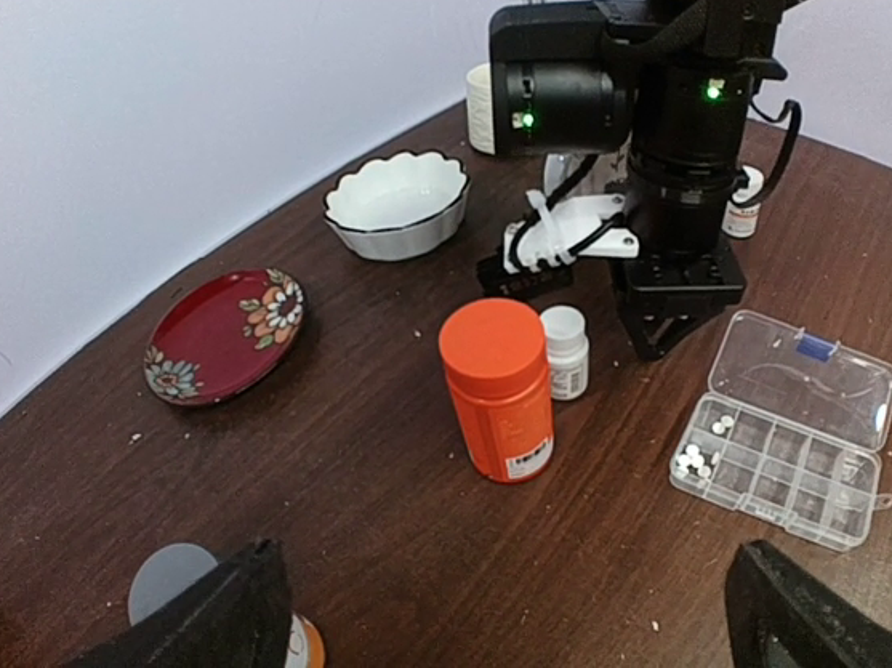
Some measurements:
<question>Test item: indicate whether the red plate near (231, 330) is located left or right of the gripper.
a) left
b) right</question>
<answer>a) left</answer>
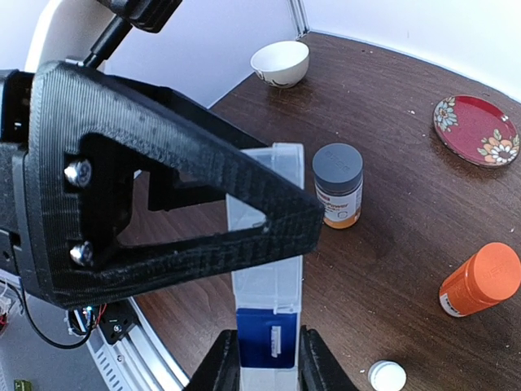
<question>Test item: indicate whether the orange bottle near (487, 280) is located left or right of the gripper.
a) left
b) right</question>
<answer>b) right</answer>
